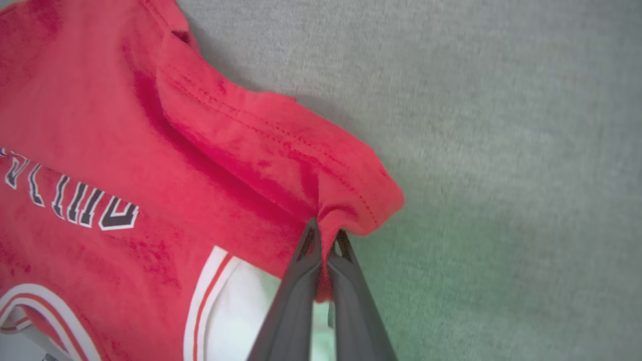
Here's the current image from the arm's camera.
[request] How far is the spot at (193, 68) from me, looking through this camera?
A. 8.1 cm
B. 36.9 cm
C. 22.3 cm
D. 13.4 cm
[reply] D.
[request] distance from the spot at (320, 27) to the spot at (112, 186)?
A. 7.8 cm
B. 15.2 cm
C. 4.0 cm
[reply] B.
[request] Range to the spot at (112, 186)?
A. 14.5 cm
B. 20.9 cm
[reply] A.
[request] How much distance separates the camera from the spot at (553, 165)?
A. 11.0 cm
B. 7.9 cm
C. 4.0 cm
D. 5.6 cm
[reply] A.
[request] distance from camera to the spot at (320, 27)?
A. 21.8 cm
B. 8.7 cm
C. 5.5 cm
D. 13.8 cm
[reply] D.
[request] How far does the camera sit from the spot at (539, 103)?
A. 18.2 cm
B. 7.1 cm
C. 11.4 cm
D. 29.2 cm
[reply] C.
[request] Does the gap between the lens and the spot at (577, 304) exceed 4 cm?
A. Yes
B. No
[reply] A.
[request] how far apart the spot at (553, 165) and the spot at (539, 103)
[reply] 3.0 cm
